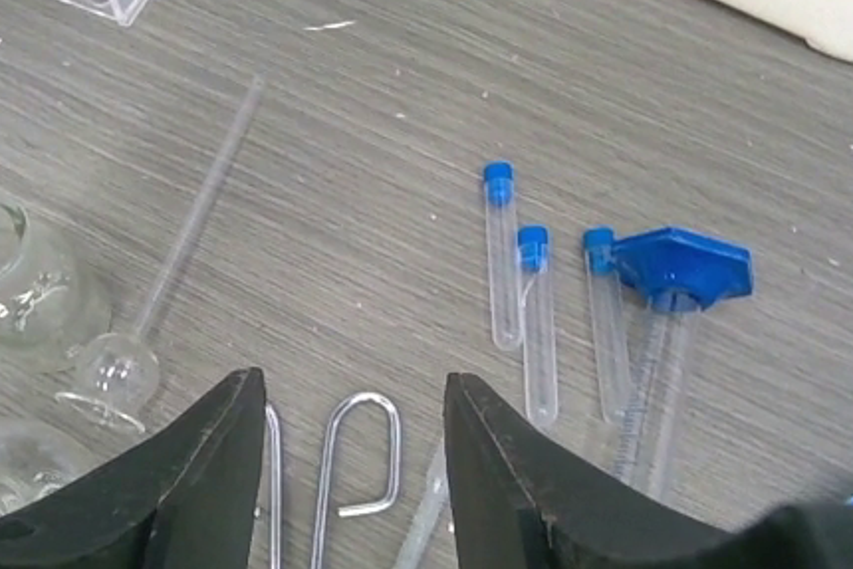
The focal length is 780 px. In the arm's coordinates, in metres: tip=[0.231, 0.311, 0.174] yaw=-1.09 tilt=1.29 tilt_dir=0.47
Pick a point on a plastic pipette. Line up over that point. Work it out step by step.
Plastic pipette: at (425, 524)
Spot straight below the gripper: (350, 515)
Error right in the image ~ 0.028 m
Error up in the image ~ -0.002 m
Image right, in the arm's axes = (cos(yaw), sin(yaw)) = (cos(-1.09), sin(-1.09)) = (0.462, -0.887)
Image up, in the arm's axes = (-sin(yaw), cos(yaw)) = (0.887, 0.462)
Move = error right * image right + error up * image up = 0.028 * (0.462, -0.887) + (-0.002) * (0.887, 0.462) = (0.011, -0.026) m
New position = tip + move = (0.231, 0.311) + (0.011, -0.026) = (0.242, 0.285) m
Length of the move = sqrt(0.011**2 + (-0.026)**2) = 0.028 m
Lined up to begin with (within 0.02 m)? 0.028 >= 0.02, so no
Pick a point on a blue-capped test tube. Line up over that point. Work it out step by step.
Blue-capped test tube: at (500, 179)
Spot straight below the gripper: (350, 515)
Error right in the image ~ 0.065 m
Error up in the image ~ 0.141 m
Image right, in the arm's axes = (cos(yaw), sin(yaw)) = (cos(-1.09), sin(-1.09)) = (0.462, -0.887)
Image up, in the arm's axes = (-sin(yaw), cos(yaw)) = (0.887, 0.462)
Move = error right * image right + error up * image up = 0.065 * (0.462, -0.887) + 0.141 * (0.887, 0.462) = (0.155, 0.007) m
New position = tip + move = (0.231, 0.311) + (0.155, 0.007) = (0.386, 0.318) m
Length of the move = sqrt(0.155**2 + 0.007**2) = 0.155 m
Lined up to begin with (within 0.02 m)? 0.155 >= 0.02, so no
